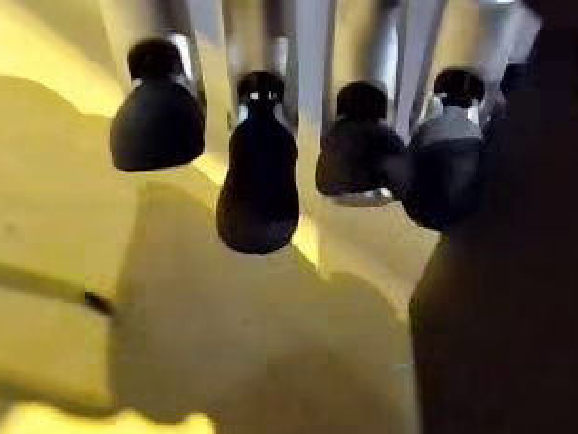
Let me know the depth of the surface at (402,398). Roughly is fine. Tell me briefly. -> Around 0.14m.
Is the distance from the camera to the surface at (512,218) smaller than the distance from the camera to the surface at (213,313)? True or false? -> true
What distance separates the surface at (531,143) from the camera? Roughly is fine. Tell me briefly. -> Somewhere near 0.09m.
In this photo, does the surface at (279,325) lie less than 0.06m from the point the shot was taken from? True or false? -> false
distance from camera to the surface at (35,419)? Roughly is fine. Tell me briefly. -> Approximately 0.09m.
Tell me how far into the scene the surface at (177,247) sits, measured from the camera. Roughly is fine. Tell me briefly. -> Estimated at 0.14m.
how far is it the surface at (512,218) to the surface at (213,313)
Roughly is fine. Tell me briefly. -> Estimated: 0.06m.
